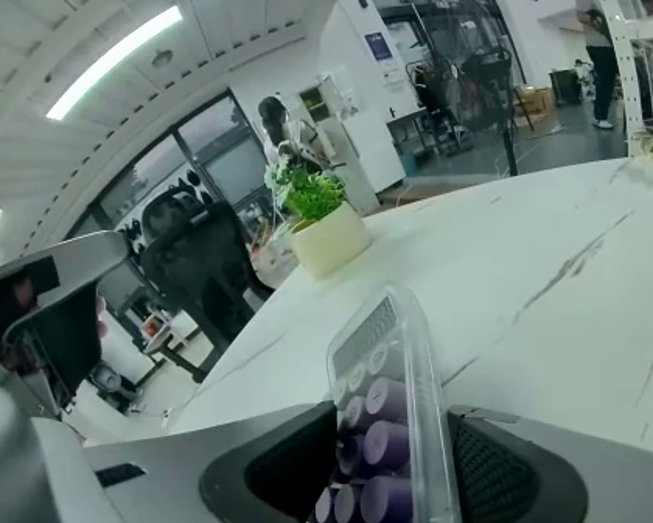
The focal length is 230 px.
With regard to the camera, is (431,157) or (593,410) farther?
(431,157)

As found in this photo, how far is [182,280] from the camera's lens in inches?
32.91

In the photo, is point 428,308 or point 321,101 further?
point 321,101

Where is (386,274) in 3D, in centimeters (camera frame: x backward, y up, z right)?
(-26.7, -1.5, 6.9)

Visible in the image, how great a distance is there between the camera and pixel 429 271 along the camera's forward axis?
0.225m

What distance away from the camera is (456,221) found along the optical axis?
0.907ft

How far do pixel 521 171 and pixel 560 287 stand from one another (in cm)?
193.9

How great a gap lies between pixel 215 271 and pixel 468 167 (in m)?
2.402

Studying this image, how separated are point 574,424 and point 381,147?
3.222 meters

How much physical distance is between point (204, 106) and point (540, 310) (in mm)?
4043

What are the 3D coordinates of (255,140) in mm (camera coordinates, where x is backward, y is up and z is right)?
(-3225, 1668, -1035)

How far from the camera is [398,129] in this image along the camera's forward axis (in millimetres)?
3077

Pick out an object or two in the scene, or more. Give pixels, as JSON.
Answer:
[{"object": "calculator", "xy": [384, 419]}]

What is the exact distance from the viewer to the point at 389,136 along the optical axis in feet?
9.193

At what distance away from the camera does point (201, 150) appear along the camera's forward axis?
3.129 meters

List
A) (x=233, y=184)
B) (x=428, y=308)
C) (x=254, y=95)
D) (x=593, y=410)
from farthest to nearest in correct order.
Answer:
(x=233, y=184) → (x=254, y=95) → (x=428, y=308) → (x=593, y=410)

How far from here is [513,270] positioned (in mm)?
156

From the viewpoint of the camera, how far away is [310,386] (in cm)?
19.2
